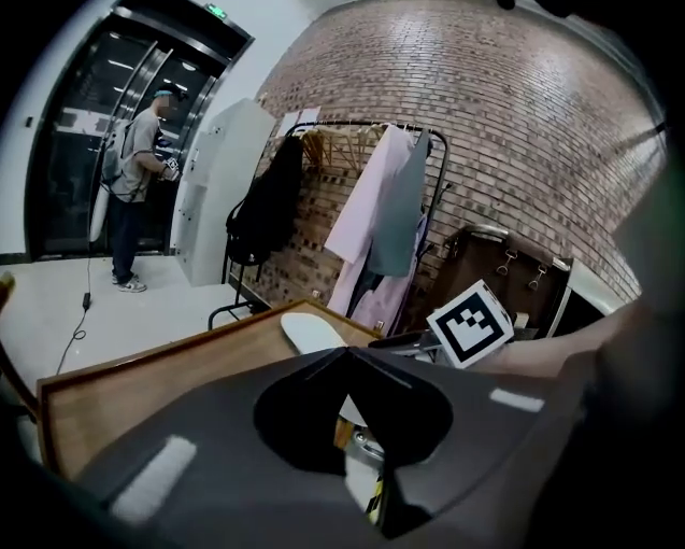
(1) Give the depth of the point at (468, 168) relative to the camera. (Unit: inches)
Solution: 26.2 in
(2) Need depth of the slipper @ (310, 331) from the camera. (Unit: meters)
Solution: 0.358 m
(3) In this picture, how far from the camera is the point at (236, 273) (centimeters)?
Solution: 159.0 cm
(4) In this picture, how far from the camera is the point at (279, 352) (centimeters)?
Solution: 29.4 cm
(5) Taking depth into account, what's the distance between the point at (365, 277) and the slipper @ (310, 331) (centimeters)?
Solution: 35.3 cm
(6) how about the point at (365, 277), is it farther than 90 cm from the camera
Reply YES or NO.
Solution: NO
